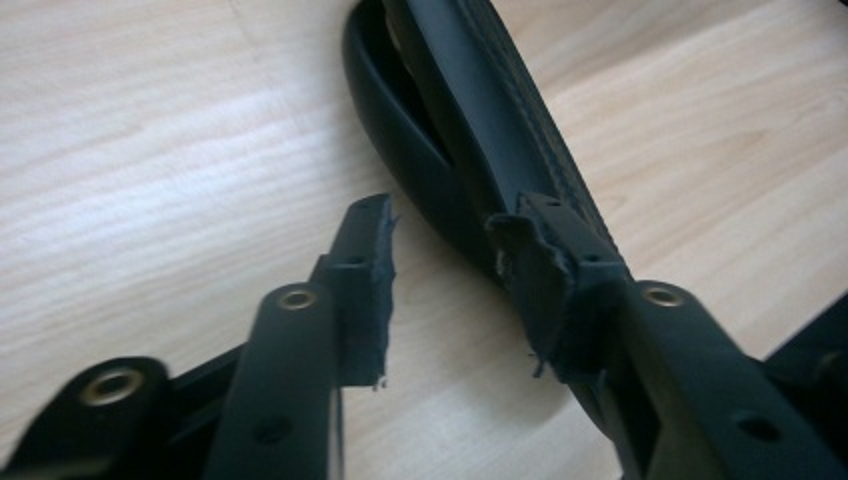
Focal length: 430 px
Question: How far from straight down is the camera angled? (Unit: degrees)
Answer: 21

